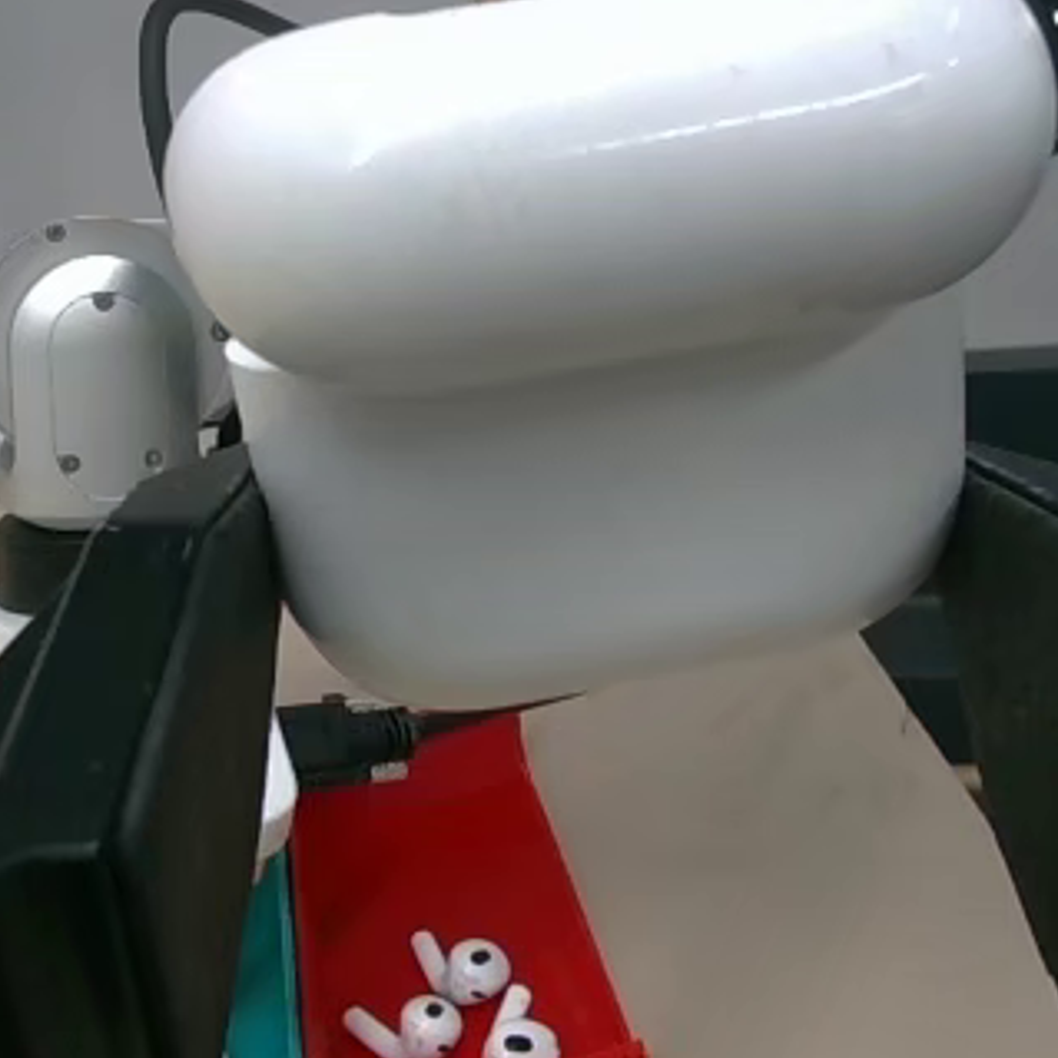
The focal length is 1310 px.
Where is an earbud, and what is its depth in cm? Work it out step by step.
Position in the image: (432, 1026)
Edge pixels: (359, 1041), (461, 1025)
Apparent span = sqrt((461 - 359)**2 + (1041 - 1025)**2) = 103 px
True span ~ 2.4 cm
Distance = focal length * true span / apparent span = 1310 * 2.4 / 103 = 30.5 cm
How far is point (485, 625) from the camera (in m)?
0.092
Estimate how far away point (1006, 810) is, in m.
0.087
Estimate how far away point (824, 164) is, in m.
0.071
